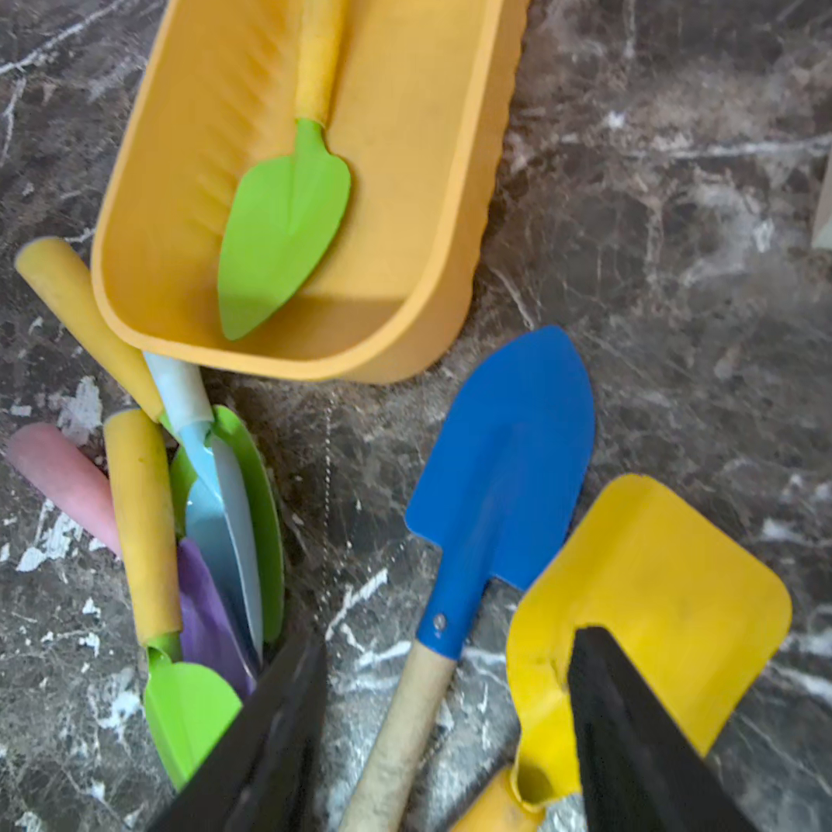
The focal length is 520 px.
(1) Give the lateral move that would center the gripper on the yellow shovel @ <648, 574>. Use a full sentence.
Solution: Seen from the wrist camera, the yellow shovel @ <648, 574> is offset from the fingertips by 6.9 cm to the right.
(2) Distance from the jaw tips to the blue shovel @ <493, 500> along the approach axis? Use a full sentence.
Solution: The along-axis distance from the fingertips to the blue shovel @ <493, 500> works out to 9.9 cm.
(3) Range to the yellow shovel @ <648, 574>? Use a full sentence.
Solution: The range from the camera to the yellow shovel @ <648, 574> is 17.3 cm.
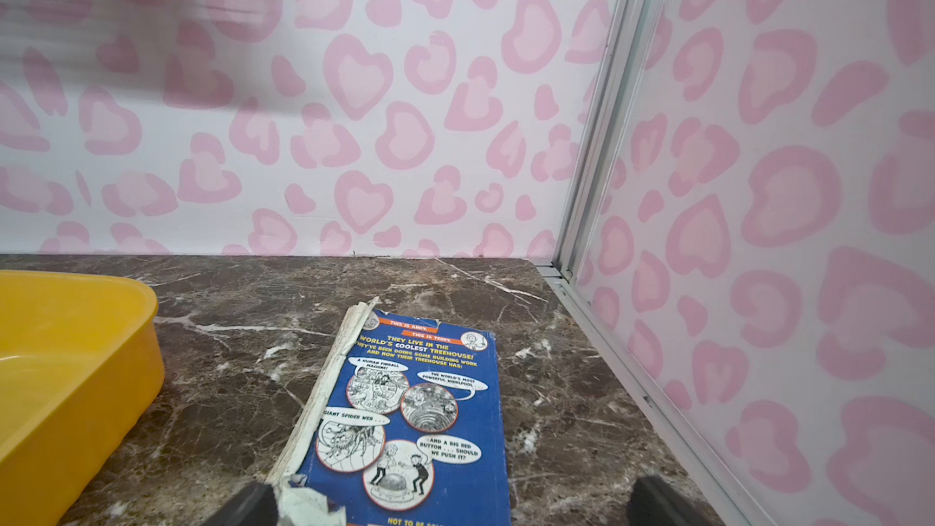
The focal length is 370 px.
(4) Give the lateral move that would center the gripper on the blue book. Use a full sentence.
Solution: Seen from the wrist camera, the blue book is offset from the fingertips by 2.4 cm to the left.
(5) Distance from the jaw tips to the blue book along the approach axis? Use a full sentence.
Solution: The along-axis distance from the fingertips to the blue book works out to 8.4 cm.
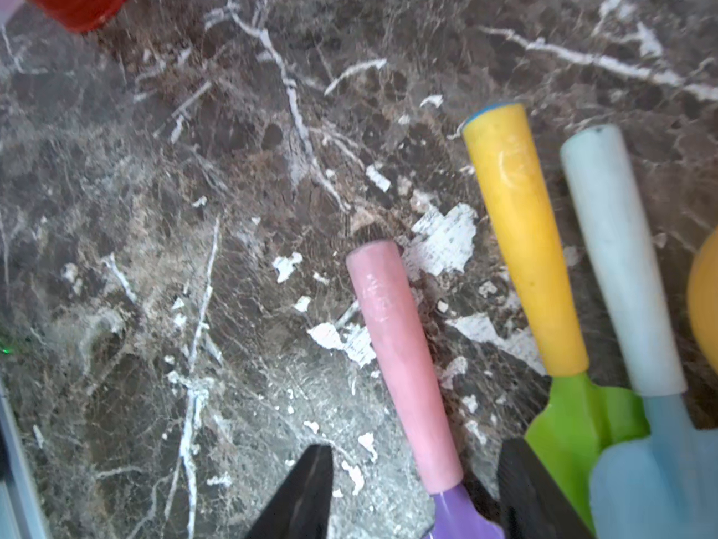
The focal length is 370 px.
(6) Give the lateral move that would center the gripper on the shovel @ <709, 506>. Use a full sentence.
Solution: Seen from the wrist camera, the shovel @ <709, 506> is offset from the fingertips by 10.5 cm to the right.
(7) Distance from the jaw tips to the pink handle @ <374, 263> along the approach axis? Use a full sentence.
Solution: The along-axis distance from the fingertips to the pink handle works out to 8.3 cm.
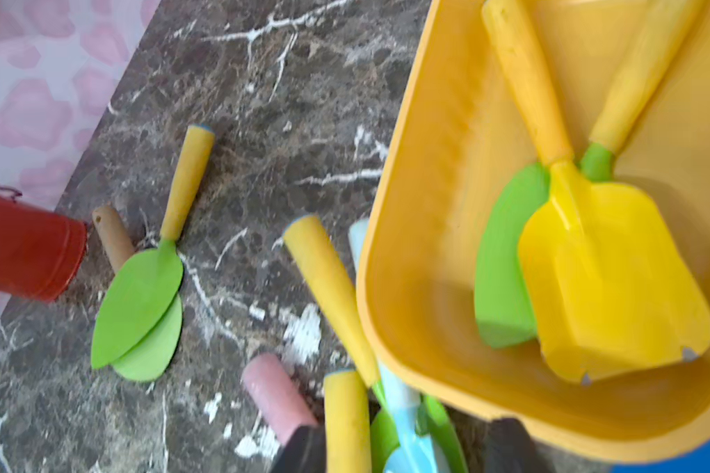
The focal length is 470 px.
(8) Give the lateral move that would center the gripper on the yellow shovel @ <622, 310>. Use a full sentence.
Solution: Seen from the wrist camera, the yellow shovel @ <622, 310> is offset from the fingertips by 10.0 cm to the right.
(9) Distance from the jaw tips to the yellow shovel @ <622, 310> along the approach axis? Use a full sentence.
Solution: The along-axis distance from the fingertips to the yellow shovel @ <622, 310> works out to 10.2 cm.
